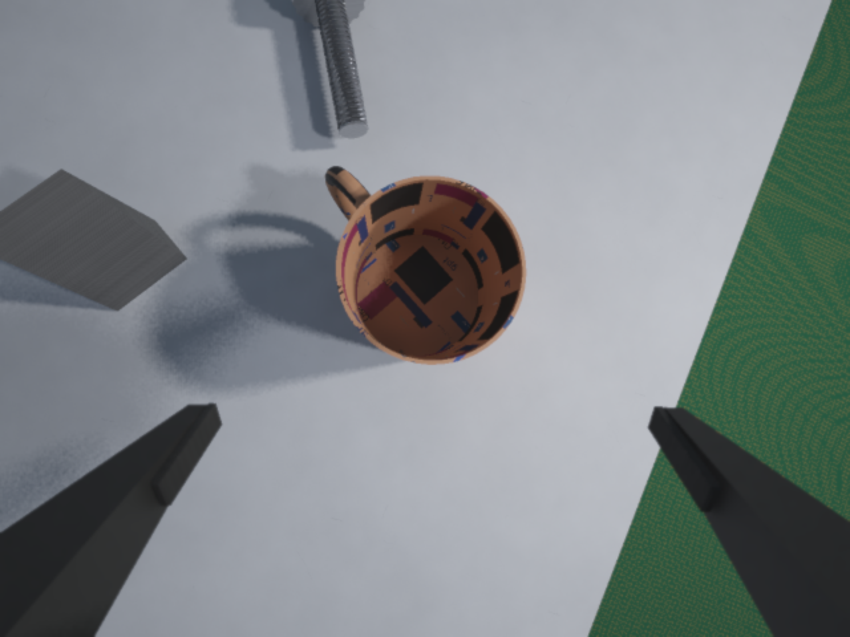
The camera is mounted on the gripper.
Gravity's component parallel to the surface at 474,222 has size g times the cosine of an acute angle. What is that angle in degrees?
0
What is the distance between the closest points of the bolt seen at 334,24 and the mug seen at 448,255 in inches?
1.7
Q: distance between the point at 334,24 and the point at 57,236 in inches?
7.9
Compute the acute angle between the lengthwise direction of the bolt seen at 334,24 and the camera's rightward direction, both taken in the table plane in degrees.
79
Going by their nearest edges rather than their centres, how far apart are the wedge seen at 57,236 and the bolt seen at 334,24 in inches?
5.0
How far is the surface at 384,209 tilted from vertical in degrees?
0
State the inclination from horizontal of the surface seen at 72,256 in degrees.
68
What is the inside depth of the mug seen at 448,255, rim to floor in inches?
3.7
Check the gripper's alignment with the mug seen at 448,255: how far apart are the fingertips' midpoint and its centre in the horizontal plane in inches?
2.1
